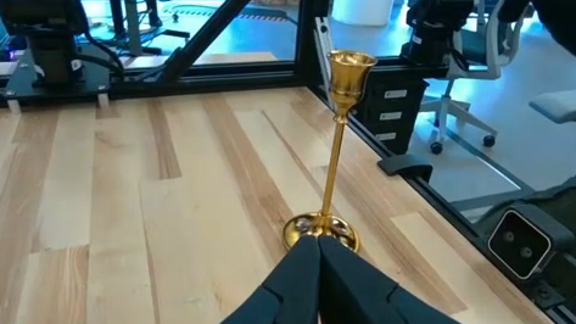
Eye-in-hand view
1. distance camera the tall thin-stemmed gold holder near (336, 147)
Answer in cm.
30.1 cm
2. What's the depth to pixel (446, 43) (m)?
0.723 m
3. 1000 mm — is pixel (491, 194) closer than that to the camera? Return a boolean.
false
